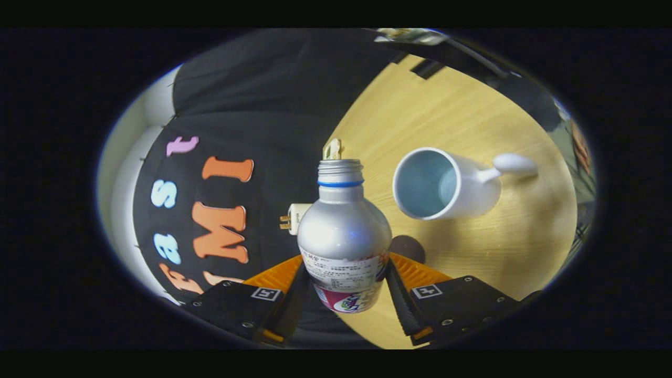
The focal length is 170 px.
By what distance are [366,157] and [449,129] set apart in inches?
7.14

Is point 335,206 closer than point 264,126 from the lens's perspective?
Yes

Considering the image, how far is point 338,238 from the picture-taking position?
8.7 cm

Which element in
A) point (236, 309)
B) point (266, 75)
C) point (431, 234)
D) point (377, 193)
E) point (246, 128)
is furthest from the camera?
point (246, 128)

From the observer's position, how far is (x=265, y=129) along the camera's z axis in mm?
633

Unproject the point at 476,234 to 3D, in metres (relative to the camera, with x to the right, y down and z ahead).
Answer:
(0.133, 0.043, 0.122)

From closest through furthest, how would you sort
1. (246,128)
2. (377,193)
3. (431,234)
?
(431,234), (377,193), (246,128)

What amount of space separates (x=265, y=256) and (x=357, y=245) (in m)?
0.614

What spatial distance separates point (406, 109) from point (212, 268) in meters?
0.801

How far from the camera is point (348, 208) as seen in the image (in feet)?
0.311

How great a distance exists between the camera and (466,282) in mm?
62

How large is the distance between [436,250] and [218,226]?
2.186ft

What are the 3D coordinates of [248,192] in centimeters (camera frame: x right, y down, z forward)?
(-34.2, -1.5, 58.6)

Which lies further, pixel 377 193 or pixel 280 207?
pixel 280 207

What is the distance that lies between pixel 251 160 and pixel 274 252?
1.372 ft

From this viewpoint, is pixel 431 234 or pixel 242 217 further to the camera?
pixel 242 217

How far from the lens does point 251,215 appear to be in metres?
0.579

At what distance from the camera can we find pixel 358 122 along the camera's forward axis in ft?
1.156

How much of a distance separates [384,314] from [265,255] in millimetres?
503

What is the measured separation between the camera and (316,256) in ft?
0.303

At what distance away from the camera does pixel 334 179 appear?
93 mm

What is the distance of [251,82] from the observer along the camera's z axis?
0.453 meters

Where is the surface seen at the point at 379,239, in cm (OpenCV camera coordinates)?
(2.2, 2.8, 9.2)
